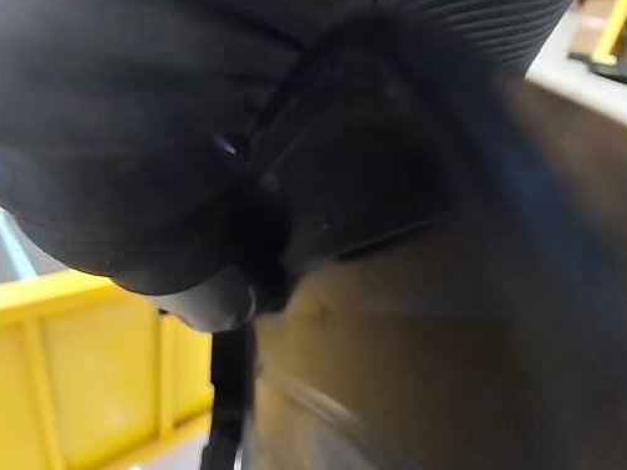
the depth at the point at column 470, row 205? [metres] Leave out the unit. 0.052
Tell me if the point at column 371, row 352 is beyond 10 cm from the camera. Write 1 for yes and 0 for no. 0
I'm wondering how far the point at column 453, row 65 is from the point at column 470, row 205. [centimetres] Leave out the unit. 2.0
